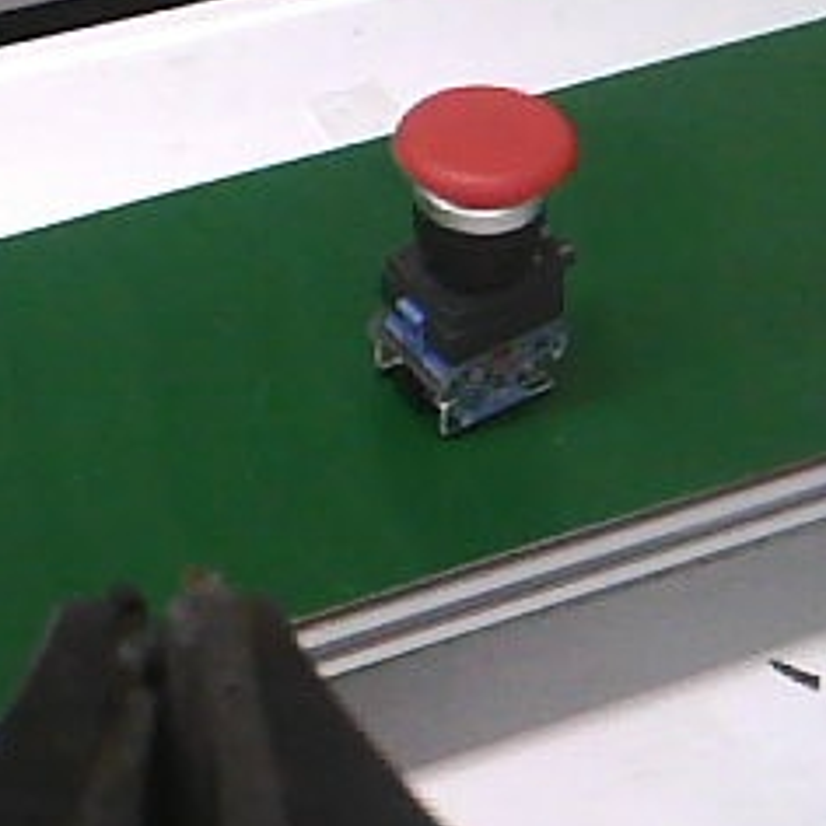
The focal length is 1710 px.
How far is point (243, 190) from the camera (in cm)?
47.0
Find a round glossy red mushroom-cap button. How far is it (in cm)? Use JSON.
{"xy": [481, 148], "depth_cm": 35.6}
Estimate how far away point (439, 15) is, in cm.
64.7
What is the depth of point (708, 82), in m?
0.488
